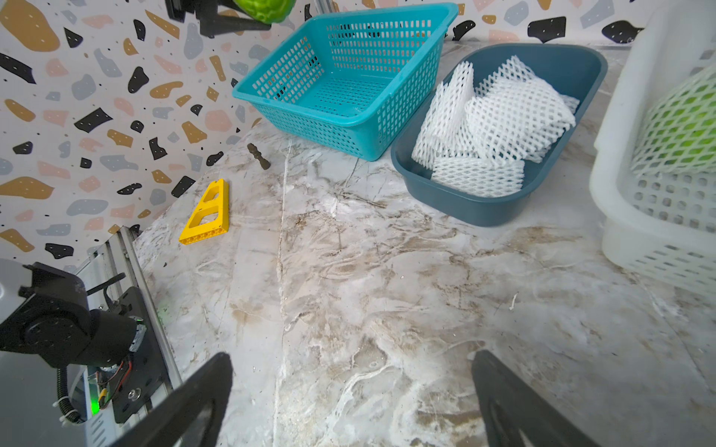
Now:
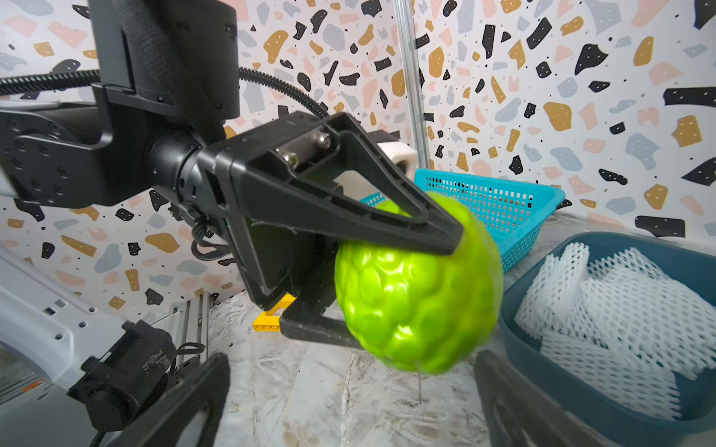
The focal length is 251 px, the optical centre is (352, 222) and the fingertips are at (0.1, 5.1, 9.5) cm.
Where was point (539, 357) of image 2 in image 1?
[427, 183]
